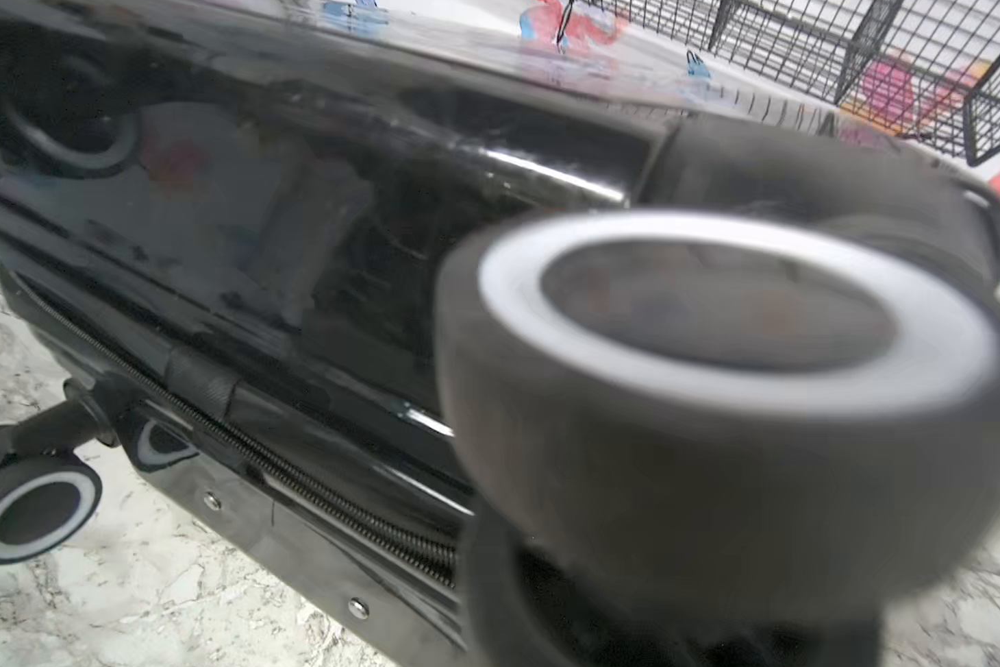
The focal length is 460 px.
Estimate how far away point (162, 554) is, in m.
0.37
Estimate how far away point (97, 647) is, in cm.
33.2
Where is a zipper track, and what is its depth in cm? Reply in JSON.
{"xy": [267, 460], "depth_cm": 14.9}
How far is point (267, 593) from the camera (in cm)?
36.3
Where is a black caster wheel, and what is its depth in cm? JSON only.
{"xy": [30, 506], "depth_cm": 19.3}
